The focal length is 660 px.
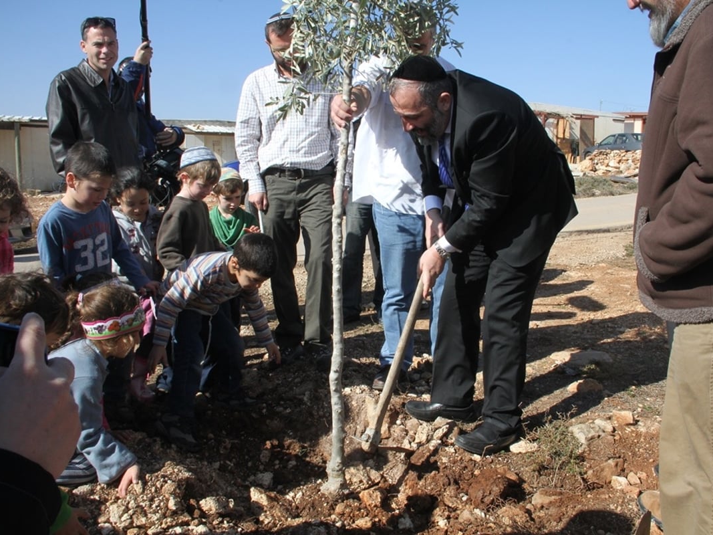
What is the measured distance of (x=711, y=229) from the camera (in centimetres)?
194

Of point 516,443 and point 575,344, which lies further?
point 575,344

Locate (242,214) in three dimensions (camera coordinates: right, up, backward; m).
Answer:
(-0.82, 0.38, -4.78)

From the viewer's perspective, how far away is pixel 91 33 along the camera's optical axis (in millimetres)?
4258

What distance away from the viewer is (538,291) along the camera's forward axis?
22.2 ft

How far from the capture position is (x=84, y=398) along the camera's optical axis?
2.72m

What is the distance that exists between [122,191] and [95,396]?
5.82 ft

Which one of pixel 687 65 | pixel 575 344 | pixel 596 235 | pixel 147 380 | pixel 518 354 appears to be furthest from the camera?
pixel 596 235

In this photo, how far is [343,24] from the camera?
2.74m

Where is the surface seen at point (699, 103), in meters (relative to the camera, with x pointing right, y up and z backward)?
(1.00, 0.48, -1.90)

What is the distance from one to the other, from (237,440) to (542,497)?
167 centimetres

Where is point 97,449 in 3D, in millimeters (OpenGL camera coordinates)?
(-1045, -733, -2695)

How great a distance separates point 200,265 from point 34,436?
90.8 inches

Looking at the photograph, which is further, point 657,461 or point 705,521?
point 657,461

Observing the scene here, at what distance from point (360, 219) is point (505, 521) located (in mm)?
2949

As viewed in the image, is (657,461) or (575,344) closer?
(657,461)

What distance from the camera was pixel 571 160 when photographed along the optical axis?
109 ft

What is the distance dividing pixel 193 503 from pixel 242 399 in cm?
113

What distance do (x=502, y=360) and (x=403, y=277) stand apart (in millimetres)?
882

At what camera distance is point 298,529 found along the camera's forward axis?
2780 millimetres

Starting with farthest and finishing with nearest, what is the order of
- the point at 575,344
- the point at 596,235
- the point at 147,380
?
the point at 596,235, the point at 575,344, the point at 147,380

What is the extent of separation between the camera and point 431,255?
131 inches

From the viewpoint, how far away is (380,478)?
327 cm
